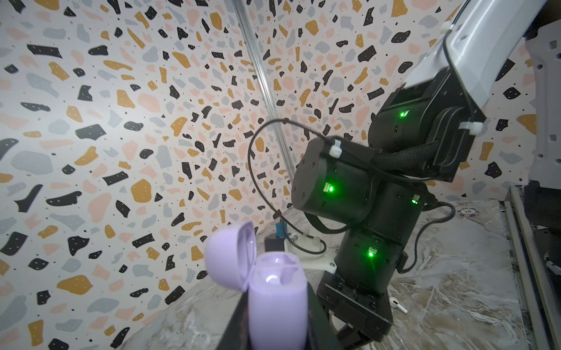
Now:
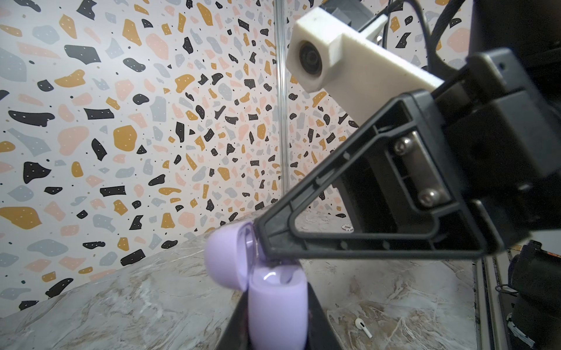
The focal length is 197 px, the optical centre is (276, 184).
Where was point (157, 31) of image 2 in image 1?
[145, 90]
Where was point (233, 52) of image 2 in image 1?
[215, 82]
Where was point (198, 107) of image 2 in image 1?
[197, 142]
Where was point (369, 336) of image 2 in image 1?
[404, 312]
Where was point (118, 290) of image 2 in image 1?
[169, 328]
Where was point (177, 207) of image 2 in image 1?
[201, 238]
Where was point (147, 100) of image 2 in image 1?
[152, 152]
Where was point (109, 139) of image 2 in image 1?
[129, 196]
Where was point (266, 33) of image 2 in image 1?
[240, 54]
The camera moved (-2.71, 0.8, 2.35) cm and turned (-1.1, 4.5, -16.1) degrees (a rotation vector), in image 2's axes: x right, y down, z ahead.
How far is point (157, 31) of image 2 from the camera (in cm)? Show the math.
Same point in image 1: (145, 90)
Lens distortion: small, but non-square pixels can throw off triangulation
Depth ≈ 54.8 cm
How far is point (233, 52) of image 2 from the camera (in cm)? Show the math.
Same point in image 1: (215, 82)
Lens distortion: small, but non-square pixels can throw off triangulation
Depth ≈ 72.7 cm
